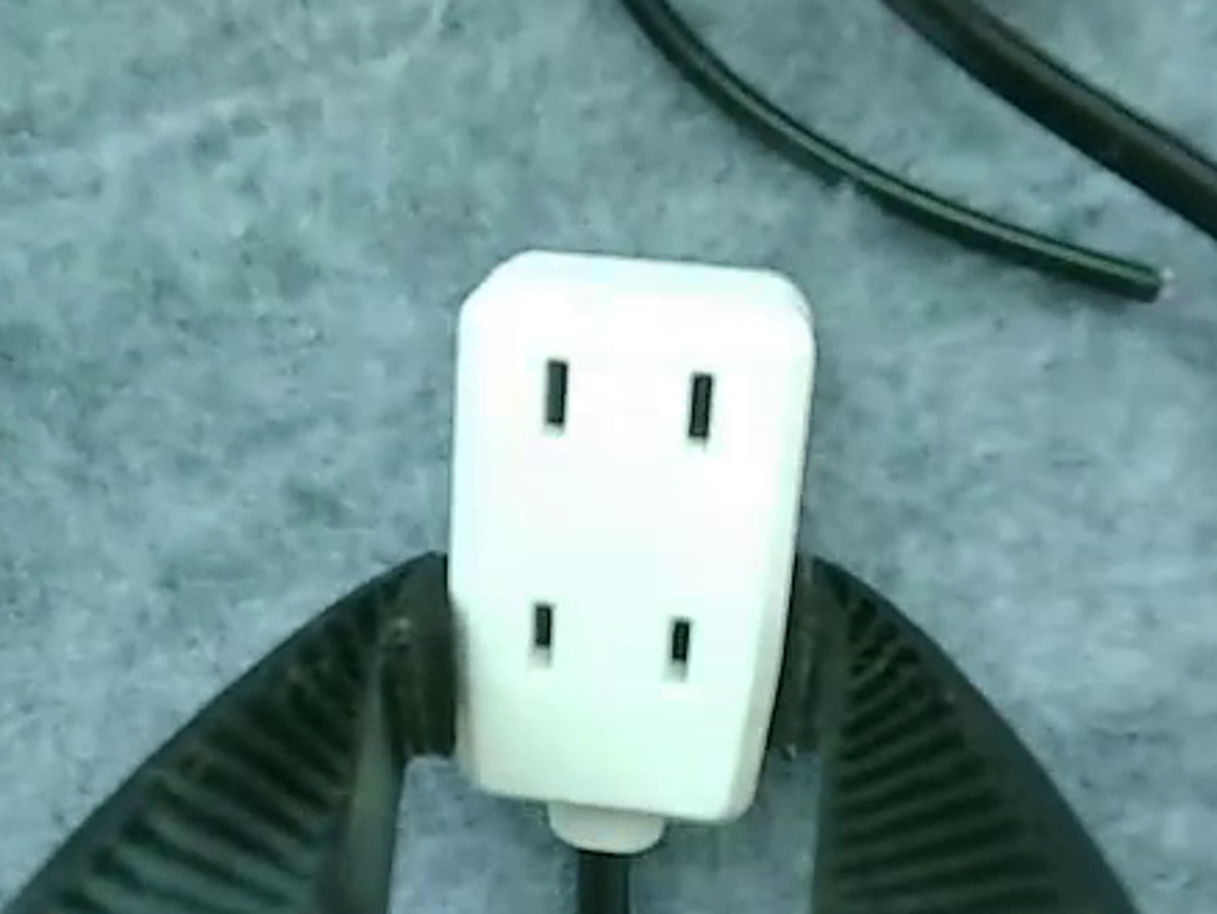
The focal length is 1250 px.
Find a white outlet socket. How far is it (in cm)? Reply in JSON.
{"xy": [632, 554], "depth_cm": 10.7}
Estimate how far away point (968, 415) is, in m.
0.115
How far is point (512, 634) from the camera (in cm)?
11.1
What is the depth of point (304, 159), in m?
0.121
